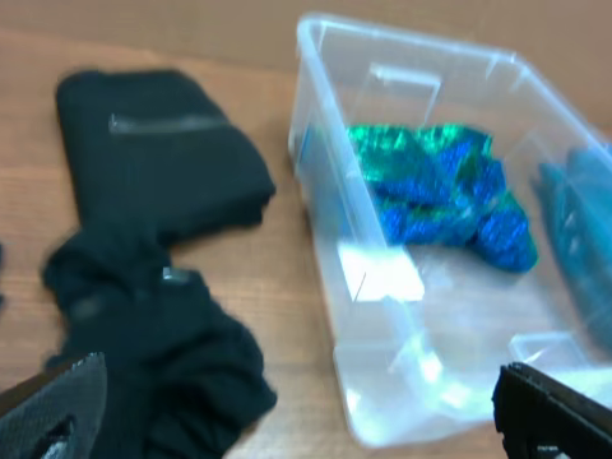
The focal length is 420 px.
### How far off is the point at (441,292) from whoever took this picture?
39.2 cm

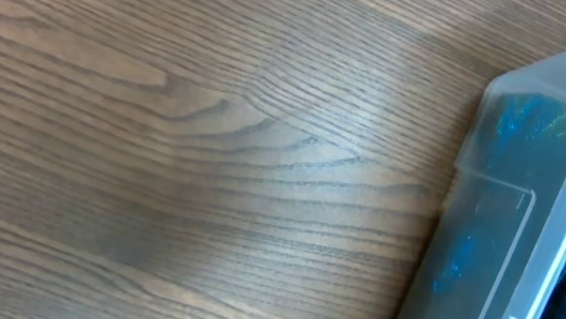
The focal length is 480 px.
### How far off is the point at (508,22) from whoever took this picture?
32.1 cm

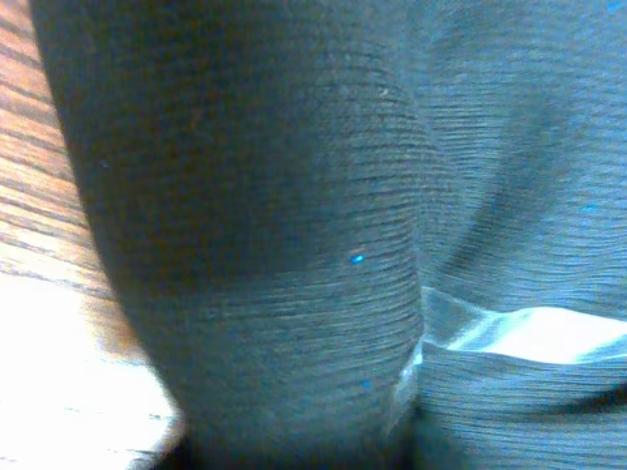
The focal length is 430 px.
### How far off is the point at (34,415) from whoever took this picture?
9.3 cm

